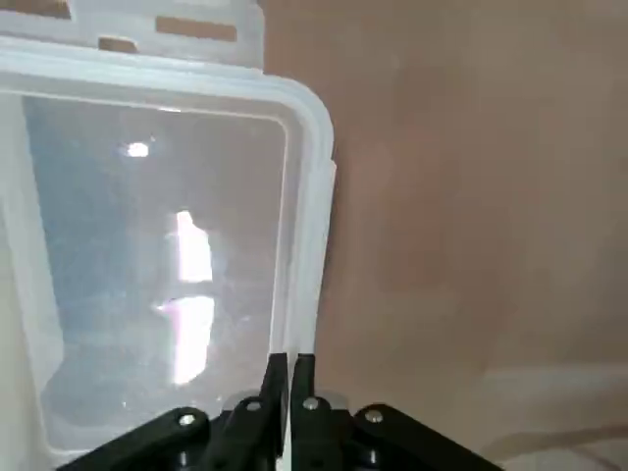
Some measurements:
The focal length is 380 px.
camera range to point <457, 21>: 24cm.
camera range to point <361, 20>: 23cm.
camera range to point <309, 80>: 24cm.
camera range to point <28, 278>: 23cm.
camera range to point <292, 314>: 16cm.
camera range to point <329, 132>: 15cm.
